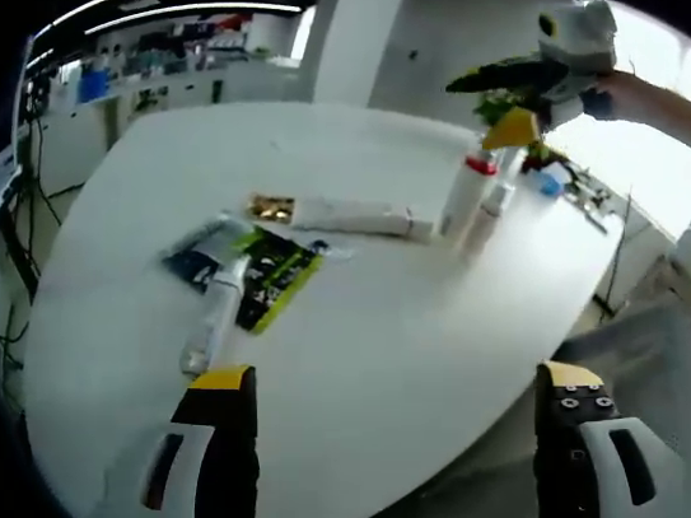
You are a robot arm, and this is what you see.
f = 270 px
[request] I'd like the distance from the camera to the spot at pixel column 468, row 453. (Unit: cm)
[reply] about 15.5 cm
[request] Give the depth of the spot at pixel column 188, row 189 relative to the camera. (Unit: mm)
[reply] about 366 mm
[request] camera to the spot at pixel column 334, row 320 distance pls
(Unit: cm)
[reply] about 24.4 cm
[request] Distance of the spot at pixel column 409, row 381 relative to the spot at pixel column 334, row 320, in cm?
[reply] about 8.6 cm
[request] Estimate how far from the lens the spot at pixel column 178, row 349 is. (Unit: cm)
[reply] about 18.8 cm
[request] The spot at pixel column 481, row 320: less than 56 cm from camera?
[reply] yes
